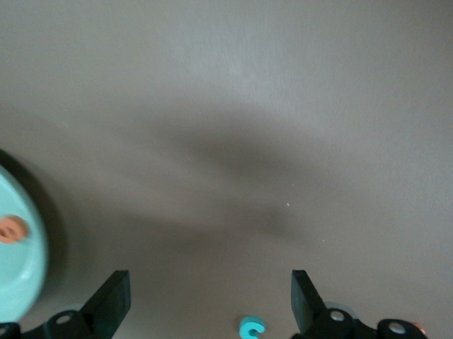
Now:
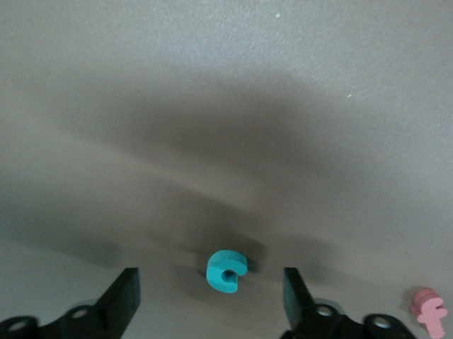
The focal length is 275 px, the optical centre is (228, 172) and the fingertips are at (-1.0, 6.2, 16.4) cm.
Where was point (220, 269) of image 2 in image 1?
[247, 328]
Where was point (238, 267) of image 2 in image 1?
[259, 327]
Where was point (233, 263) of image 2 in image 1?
[256, 325]
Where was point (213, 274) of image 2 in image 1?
[243, 331]
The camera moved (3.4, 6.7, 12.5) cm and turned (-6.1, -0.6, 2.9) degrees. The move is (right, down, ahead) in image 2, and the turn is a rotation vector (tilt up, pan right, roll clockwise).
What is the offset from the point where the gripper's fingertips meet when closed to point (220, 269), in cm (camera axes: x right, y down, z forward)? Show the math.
Same point in image 1: (247, 328)
Lens distortion: small
Corrected for the turn = (247, 328) rotated by (6.1, 0.6, -2.9) degrees = (256, 290)
Disparity in x = 256 - 220 = 36 px
Pixels from centre = 256 - 228 = 28 px
Depth = (focal length * move right - pixels from centre * move ahead) / disparity = (275 * 3.4 - 28 * 12.5) / 36 = (935 - 350) / 36 = 585 / 36 = 16.2 cm
Right of the camera = (x - centre x) * depth / focal length = (220 - 228) * 16.2 / 275 = -0.5 cm
Down from the camera = (y - centre y) * depth / focal length = (269 - 172) * 16.2 / 275 = 5.7 cm
From the fingertips = (right, down, depth) - fingertips = (-0.5, 5.7, 16.2) - (-1.0, 6.2, 16.4) = (0.5, -0.5, -0.2) cm
If I closed now, would that point be between the fingertips? yes
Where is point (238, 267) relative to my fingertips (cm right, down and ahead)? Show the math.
Same point in image 1: (259, 327)
Lens distortion: small
Corrected for the turn = (259, 327) rotated by (6.1, 0.6, -2.9) degrees = (267, 289)
Disparity in x = 267 - 238 = 29 px
Pixels from centre = 267 - 228 = 39 px
Depth = (focal length * move right - pixels from centre * move ahead) / disparity = (275 * 3.4 - 39 * 12.5) / 29 = (935 - 487.5) / 29 = 447.5 / 29 = 15.4 cm
Right of the camera = (x - centre x) * depth / focal length = (238 - 228) * 15.4 / 275 = 0.6 cm
Down from the camera = (y - centre y) * depth / focal length = (267 - 172) * 15.4 / 275 = 5.3 cm
From the fingertips = (right, down, depth) - fingertips = (0.6, 5.3, 15.4) - (-1.0, 6.2, 16.4) = (1.6, -0.9, -1.0) cm
If I closed now, would that point be between the fingertips? yes
